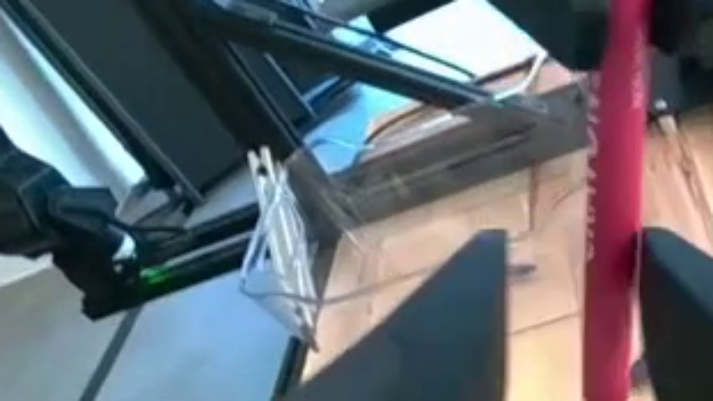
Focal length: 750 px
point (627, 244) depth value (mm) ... 102
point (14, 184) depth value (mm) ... 709
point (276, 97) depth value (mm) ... 618
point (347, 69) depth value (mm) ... 578
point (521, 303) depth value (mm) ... 497
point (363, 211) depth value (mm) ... 677
